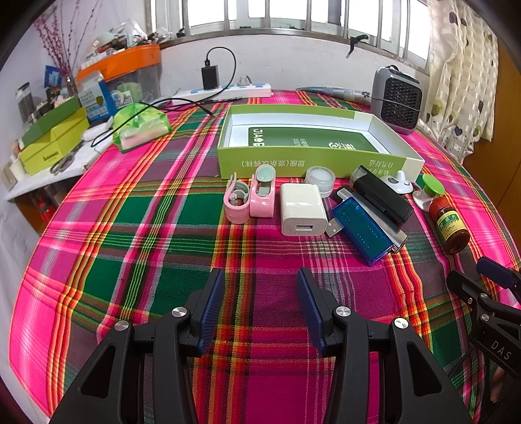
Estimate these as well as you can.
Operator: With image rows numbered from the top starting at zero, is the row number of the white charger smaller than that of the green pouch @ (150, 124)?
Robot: No
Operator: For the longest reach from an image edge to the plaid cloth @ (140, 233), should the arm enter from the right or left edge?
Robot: Right
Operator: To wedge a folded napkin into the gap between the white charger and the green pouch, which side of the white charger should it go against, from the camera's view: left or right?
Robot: Left
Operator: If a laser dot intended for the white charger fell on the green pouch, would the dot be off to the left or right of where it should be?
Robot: Left
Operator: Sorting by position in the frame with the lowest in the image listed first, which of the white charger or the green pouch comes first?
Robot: The white charger
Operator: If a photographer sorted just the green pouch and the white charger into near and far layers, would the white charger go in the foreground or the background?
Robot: The foreground
